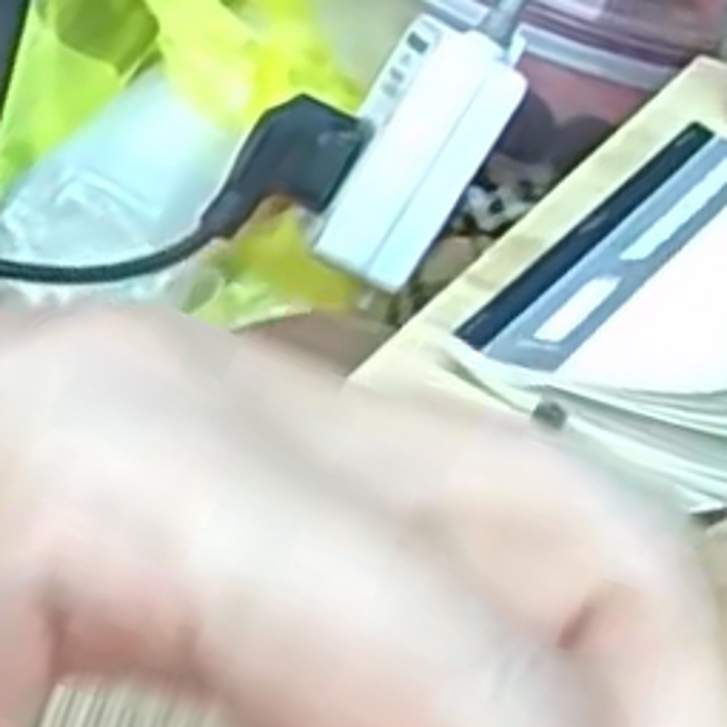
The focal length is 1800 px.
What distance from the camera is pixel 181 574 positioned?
136 mm

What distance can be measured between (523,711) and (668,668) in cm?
2.1

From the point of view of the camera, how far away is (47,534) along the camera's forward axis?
13.8cm

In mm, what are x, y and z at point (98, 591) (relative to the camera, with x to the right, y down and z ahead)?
(-20, 17, 138)

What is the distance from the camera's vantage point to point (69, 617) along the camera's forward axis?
0.457 feet

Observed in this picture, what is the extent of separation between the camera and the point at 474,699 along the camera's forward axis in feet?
0.450

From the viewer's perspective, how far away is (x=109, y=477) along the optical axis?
0.138m

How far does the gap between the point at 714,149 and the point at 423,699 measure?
0.444 m

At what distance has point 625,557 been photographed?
0.157m

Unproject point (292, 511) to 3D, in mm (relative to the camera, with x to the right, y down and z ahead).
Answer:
(-6, 11, 142)

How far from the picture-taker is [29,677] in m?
0.142

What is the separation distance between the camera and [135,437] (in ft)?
0.459

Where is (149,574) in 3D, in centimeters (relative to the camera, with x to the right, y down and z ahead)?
(-1.6, 1.6, 13.6)

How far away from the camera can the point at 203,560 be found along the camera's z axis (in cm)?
13.7
